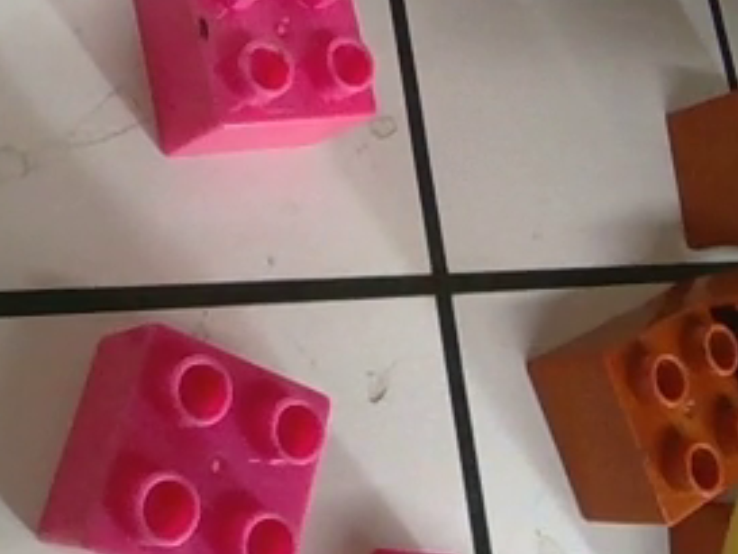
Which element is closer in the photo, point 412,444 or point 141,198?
point 141,198

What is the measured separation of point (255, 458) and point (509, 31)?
11.7 centimetres

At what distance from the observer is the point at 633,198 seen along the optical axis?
24.2cm

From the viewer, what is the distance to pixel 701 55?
26.6 centimetres

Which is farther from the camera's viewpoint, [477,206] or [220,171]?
[477,206]

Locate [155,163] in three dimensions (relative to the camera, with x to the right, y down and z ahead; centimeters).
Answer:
(-3.5, -1.9, 17.4)

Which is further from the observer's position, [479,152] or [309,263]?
[479,152]

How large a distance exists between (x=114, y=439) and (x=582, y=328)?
113 mm

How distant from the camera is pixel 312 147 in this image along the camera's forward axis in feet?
0.635

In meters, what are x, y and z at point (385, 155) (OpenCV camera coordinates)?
(0.003, -0.023, 0.203)

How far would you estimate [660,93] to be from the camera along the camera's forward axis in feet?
0.835

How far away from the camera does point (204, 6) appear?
0.530 feet

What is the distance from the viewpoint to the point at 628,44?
251 millimetres

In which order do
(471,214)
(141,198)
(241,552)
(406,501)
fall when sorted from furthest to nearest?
(471,214), (406,501), (141,198), (241,552)

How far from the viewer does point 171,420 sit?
5.77 inches

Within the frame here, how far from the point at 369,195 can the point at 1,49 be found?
0.238ft

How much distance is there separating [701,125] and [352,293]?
99 mm

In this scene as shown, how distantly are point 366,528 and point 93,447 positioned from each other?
0.057m

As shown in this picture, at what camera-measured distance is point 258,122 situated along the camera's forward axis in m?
0.165

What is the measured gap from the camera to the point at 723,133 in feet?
0.796

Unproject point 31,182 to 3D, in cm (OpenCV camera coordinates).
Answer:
(-5.2, -1.4, 16.0)

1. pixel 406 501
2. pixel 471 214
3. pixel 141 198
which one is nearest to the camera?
pixel 141 198
